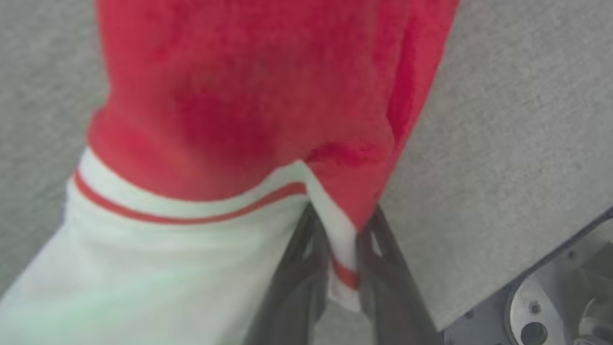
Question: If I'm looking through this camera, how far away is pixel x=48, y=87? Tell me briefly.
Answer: About 0.097 m from the camera.

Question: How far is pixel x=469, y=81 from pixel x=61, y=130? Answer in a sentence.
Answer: I'd say 0.116 m.

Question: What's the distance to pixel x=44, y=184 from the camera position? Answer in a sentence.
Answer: That's 0.103 m.

